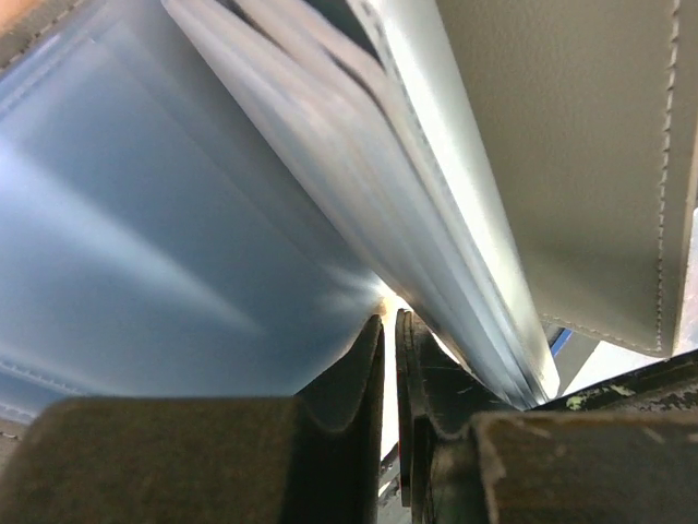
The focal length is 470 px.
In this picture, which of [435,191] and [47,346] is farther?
[47,346]

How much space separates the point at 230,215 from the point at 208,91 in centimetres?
2.4

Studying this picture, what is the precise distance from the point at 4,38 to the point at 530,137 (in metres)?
0.081

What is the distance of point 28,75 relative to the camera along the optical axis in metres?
0.076

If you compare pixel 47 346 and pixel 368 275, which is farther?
pixel 368 275

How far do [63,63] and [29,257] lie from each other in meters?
0.033

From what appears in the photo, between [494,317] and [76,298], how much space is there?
77 millimetres

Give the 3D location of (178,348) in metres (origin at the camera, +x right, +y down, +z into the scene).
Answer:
(-0.037, 0.019, 0.106)

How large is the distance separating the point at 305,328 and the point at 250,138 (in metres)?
0.053

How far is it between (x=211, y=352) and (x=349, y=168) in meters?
0.062

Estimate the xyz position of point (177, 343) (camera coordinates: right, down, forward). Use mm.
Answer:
(-37, 17, 105)

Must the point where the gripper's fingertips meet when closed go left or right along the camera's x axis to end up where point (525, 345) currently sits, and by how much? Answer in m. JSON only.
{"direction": "right", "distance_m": 0.021}

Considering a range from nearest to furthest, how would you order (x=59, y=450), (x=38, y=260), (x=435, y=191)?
(x=59, y=450), (x=435, y=191), (x=38, y=260)

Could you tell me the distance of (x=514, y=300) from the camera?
0.086 metres

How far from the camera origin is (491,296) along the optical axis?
0.269ft

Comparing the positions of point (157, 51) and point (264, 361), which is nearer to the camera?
point (157, 51)

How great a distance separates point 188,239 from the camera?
0.095 m

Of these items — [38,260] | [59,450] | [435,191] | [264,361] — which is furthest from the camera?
[264,361]

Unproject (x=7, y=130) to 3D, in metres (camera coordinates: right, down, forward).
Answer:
(-0.052, -0.020, 0.077)

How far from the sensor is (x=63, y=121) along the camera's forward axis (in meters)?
0.079

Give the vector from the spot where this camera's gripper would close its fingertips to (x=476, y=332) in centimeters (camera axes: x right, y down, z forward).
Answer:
(1.0, -0.6, -5.8)

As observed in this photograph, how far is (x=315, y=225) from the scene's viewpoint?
114mm

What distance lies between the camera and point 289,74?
2.40 inches

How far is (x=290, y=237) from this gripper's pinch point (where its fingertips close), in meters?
0.053

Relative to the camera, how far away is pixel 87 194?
0.275 ft

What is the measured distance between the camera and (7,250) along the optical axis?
0.084 m
